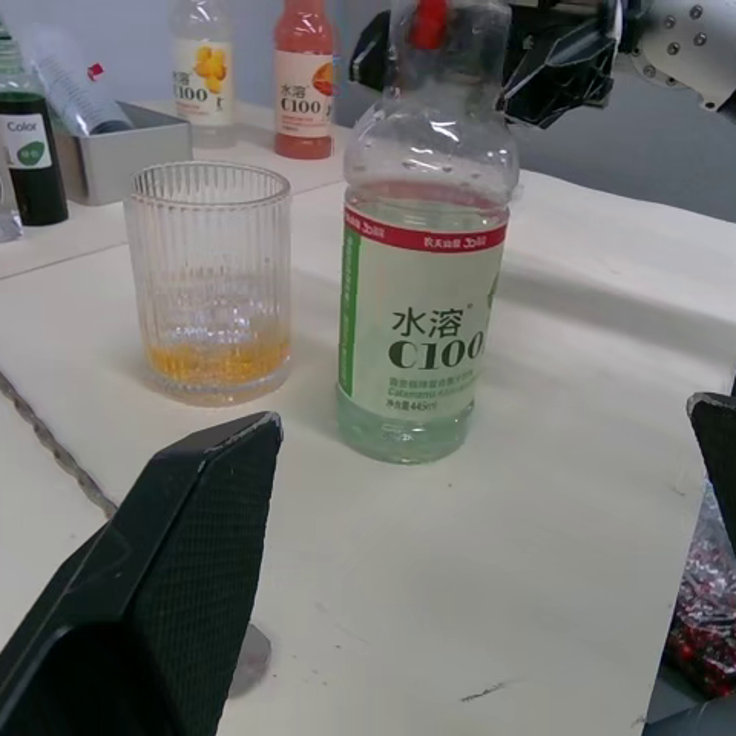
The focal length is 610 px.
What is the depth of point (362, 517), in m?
0.229
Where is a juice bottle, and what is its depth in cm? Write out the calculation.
Location: (302, 31)
Edges: (276, 79), (335, 79)
Apparent size = 335 - 276 = 59 px
Physical size ≈ 6.0 cm
Distance from the camera = focal length × physical size / apparent size = 610 × 6.0 / 59 = 62.0 cm
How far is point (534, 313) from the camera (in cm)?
40.1
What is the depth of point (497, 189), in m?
0.209
